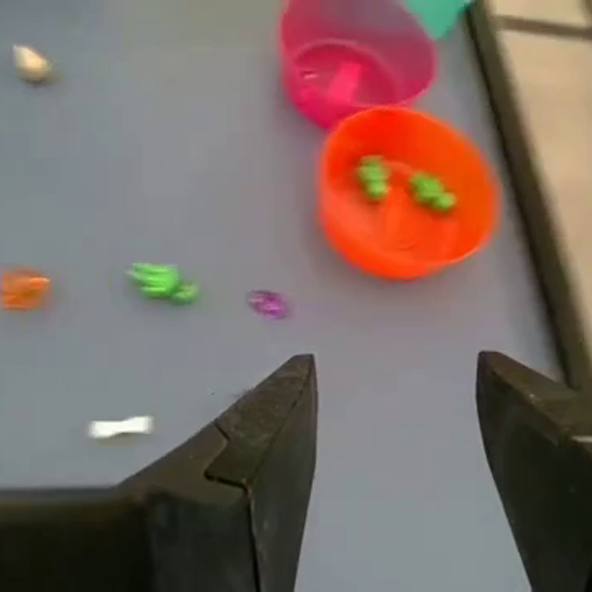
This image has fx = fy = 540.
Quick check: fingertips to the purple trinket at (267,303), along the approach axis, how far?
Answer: 20.9 cm in the pointing direction.
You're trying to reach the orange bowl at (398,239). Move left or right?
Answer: Hmm, right.
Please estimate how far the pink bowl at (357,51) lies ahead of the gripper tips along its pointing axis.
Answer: 37.5 cm more.
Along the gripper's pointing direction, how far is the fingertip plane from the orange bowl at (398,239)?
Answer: About 26.3 cm.
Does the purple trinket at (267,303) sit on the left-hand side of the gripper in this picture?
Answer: yes
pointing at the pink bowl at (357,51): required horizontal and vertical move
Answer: That's 0.1 cm left and 8.7 cm up.
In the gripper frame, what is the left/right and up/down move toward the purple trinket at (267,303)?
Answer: Move the gripper 5.8 cm left and 6.6 cm down.
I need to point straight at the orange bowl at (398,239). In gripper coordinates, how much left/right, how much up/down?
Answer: To line the gripper up with the orange bowl at (398,239) in its own frame, it should move 2.6 cm right and 4.0 cm down.
